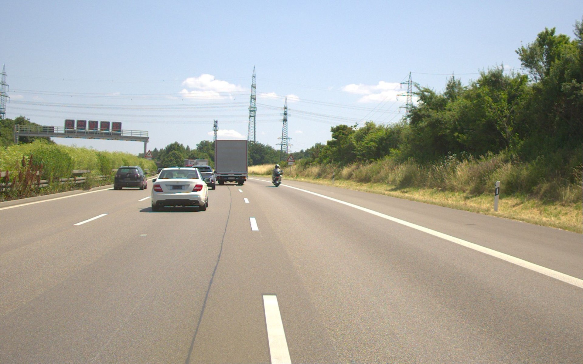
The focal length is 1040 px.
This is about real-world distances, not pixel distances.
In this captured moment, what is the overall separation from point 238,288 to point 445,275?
3353mm

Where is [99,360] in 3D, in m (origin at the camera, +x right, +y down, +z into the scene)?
(-1.51, 1.44, 8.25)

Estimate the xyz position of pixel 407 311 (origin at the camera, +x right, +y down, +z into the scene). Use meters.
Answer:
(1.25, 1.41, 11.02)

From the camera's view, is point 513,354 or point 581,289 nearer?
point 513,354

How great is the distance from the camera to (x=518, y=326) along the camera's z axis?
10.1 m

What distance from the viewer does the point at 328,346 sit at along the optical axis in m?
8.83

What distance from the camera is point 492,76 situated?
6191 centimetres

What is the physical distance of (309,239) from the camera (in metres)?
21.4

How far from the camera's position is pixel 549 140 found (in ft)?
169

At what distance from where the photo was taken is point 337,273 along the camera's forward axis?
14.8 meters

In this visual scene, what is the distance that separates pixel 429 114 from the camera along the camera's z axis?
6776cm

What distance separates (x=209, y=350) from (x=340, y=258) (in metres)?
8.76

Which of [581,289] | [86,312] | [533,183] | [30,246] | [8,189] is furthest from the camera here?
[533,183]

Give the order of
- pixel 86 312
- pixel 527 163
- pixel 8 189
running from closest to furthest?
pixel 86 312
pixel 8 189
pixel 527 163

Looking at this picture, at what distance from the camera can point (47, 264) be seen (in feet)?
51.6

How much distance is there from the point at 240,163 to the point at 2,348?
70.7 metres

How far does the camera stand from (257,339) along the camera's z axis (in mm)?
9090

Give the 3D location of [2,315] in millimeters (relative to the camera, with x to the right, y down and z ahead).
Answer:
(-2910, 1378, 10556)

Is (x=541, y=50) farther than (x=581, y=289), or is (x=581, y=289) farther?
(x=541, y=50)

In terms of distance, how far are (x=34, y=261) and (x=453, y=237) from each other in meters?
9.76

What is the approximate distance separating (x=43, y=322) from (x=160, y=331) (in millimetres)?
1250

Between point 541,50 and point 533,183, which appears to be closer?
point 533,183

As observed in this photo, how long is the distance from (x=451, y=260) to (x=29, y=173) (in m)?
26.8
